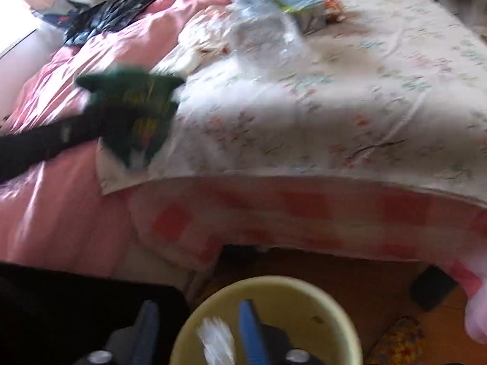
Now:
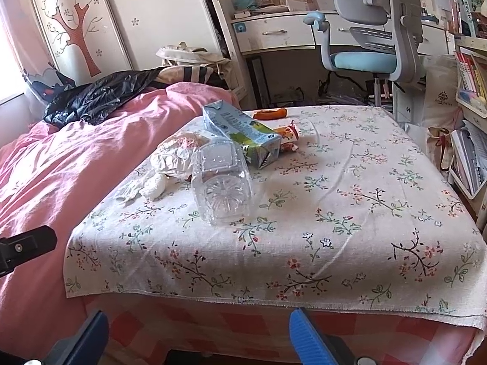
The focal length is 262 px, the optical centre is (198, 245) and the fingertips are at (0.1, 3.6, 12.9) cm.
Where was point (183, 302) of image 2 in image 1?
[233, 181]
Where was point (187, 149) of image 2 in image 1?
[219, 20]
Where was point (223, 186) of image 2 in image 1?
[265, 45]
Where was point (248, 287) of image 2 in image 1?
[308, 153]
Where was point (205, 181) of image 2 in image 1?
[244, 43]
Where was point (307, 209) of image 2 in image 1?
[368, 66]
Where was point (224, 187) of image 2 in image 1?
[267, 46]
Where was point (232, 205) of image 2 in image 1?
[279, 62]
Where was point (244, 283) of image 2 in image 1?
[303, 147]
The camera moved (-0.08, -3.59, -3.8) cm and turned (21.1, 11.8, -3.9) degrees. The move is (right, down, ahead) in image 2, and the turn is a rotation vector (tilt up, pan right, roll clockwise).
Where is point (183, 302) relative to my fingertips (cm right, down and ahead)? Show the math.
Match in image 1: (233, 181)
Lens distortion: too large to triangulate
Depth by eye ≈ 35.4 cm
Right of the camera = (x − centre x) × depth / focal length = (183 − 198) × 35.4 / 262 = -2.0 cm
Down from the camera = (y − centre y) × depth / focal length = (302 − 245) × 35.4 / 262 = 7.7 cm
From the fingertips = (right, down, depth) − fingertips = (-2.0, 7.7, 35.4) − (0.1, 3.6, 12.9) = (-2.1, 4.1, 22.5) cm
If I closed now, would that point be between the fingertips? no
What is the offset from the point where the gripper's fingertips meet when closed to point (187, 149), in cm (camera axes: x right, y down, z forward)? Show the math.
Match in image 1: (219, 20)
Lens distortion: too large to triangulate
Depth by eye ≈ 33.9 cm
Right of the camera ≈ -1.5 cm
Down from the camera ≈ -13.0 cm
From the fingertips = (right, down, depth) − fingertips = (-1.5, -13.0, 33.9) − (0.1, 3.6, 12.9) = (-1.6, -16.6, 21.0) cm
If I closed now, would that point be between the fingertips? no
